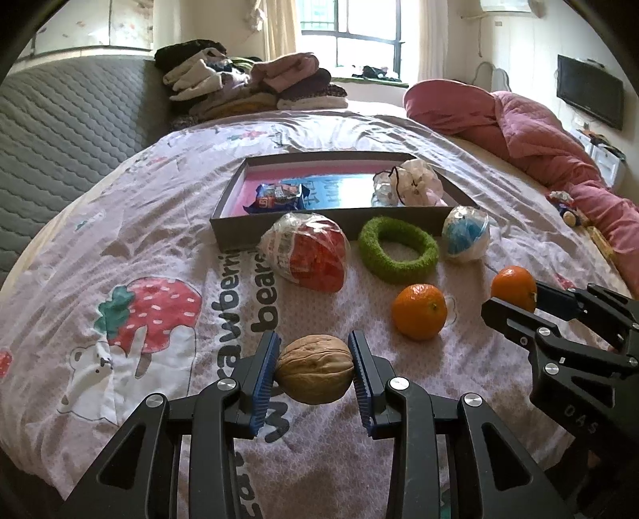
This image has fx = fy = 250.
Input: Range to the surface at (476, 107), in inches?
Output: 24.3 in
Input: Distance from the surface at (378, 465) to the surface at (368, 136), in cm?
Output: 67.5 cm
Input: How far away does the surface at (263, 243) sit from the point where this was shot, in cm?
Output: 18.8 cm
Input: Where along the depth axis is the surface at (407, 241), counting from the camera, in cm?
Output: 22.9 cm
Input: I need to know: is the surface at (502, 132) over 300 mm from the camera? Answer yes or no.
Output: yes
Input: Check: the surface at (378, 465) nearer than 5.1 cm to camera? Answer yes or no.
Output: no
